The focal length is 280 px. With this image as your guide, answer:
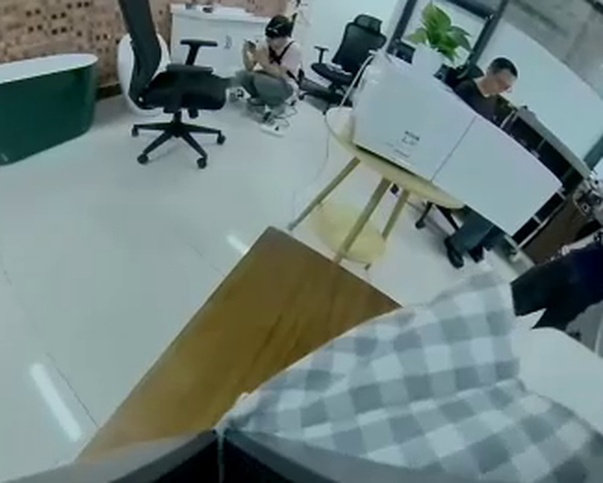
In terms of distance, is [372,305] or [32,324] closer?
[372,305]

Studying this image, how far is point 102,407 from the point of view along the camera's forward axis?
2.176 ft

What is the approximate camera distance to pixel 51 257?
0.932m

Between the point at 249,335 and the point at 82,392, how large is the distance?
822 mm

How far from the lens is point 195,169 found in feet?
5.559

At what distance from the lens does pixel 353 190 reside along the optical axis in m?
2.127

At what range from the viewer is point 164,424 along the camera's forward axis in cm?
22.5

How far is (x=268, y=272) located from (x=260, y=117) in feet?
8.014

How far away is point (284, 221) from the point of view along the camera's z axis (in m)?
1.637

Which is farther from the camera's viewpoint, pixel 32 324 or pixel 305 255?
pixel 32 324

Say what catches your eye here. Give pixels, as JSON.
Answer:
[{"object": "checked pillowcase", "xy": [435, 392]}]

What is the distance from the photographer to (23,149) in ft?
4.026

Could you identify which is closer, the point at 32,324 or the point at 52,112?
the point at 32,324

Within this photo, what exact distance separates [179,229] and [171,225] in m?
0.047

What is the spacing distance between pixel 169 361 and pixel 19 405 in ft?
2.938

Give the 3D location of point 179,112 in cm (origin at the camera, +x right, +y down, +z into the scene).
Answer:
(-75.0, -88.0, 170.3)

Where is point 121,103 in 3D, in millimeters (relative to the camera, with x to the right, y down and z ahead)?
(-1439, -1266, 2032)

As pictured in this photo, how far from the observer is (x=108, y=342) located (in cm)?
81.7
